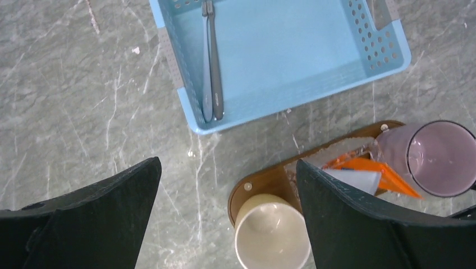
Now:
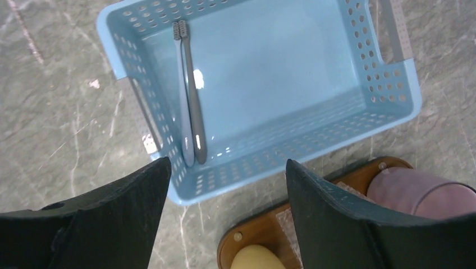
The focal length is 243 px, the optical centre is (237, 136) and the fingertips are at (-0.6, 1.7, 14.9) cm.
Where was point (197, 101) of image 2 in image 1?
[217, 66]
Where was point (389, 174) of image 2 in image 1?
[392, 133]
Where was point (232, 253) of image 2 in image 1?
[241, 202]
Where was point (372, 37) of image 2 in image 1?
[366, 11]
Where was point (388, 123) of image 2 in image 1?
[381, 73]
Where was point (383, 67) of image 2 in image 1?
[376, 34]
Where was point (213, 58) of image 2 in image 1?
[233, 30]
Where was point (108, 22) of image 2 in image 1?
out of view
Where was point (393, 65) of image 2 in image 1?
[383, 29]
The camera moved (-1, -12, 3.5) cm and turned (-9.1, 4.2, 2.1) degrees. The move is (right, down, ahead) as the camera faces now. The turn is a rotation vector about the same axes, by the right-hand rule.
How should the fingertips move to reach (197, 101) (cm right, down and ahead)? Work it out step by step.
Match in image 1: (217, 66)
Lens distortion: small
Without the rotation = (217, 66) rotated by (9.1, -4.2, -2.1) degrees = (194, 22)
Disparity in y = 22 - 101 = -79 px
Pixels from centre = 22 - 136 = -114 px
Depth = (focal length * move down - pixels from centre * move ahead) / disparity = (243 * (-12) - (-114) * 3.5) / (-79) = (-2916 - (-399)) / (-79) = -2517 / (-79) = 31.9 cm
Right of the camera = (x - centre x) * depth / focal length = (197 - 237) * 31.9 / 243 = -5.3 cm
Down from the camera = (y - centre y) * depth / focal length = (101 - 136) * 31.9 / 243 = -4.6 cm
From the fingertips = (right, down, depth) - fingertips = (-5.3, -4.6, 31.9) - (-0.6, 1.7, 14.9) = (-4.7, -6.3, 17.0) cm
Between the fingers? no
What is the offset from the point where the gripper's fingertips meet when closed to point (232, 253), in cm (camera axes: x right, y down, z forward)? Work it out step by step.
Match in image 1: (241, 202)
Lens distortion: small
Without the rotation = (241, 202) rotated by (9.1, -4.2, -2.1) degrees = (225, 162)
Disparity in y = 162 - 253 = -91 px
Pixels from centre = 162 - 136 = 26 px
Depth = (focal length * move down - pixels from centre * move ahead) / disparity = (243 * (-12) - 26 * 3.5) / (-91) = (-2916 - 91) / (-91) = -3007 / (-91) = 33.0 cm
Right of the camera ~ -0.7 cm
Down from the camera ~ 16.1 cm
From the fingertips = (right, down, depth) - fingertips = (-0.7, 16.1, 33.0) - (-0.6, 1.7, 14.9) = (-0.1, 14.4, 18.1) cm
Between the fingers? no
